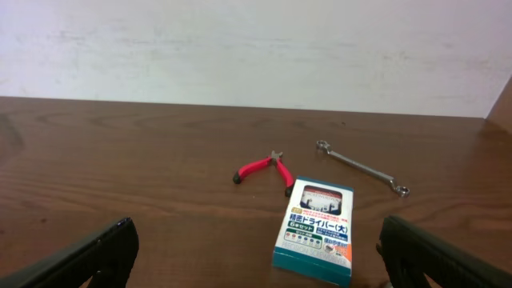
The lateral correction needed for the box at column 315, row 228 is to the right.
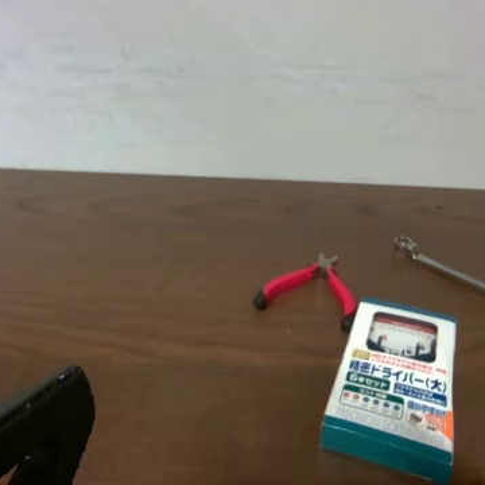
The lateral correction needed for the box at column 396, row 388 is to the right.
